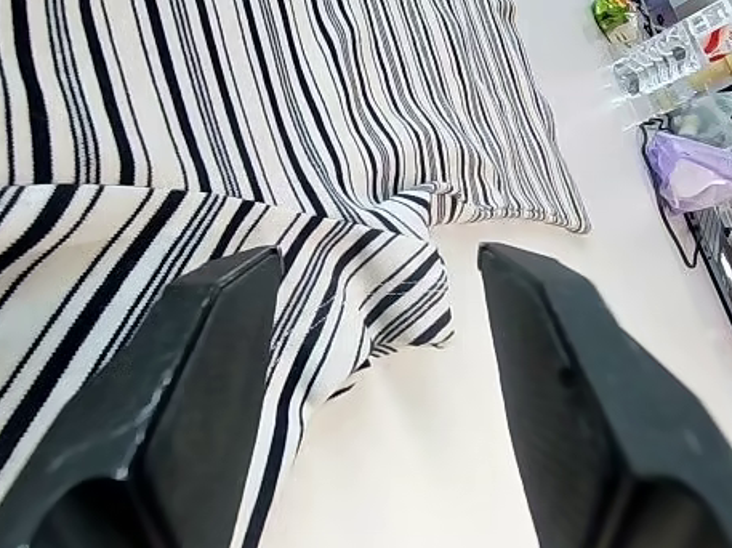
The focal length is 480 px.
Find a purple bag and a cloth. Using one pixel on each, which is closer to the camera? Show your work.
Purple bag: pixel (700, 175), depth ≈ 61.9 cm
Cloth: pixel (176, 42), depth ≈ 14.2 cm
Comparison: 14.2 < 61.9
Closer to the camera: cloth
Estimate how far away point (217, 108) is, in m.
0.143
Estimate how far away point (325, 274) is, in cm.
14.4
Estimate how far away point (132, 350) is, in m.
0.064
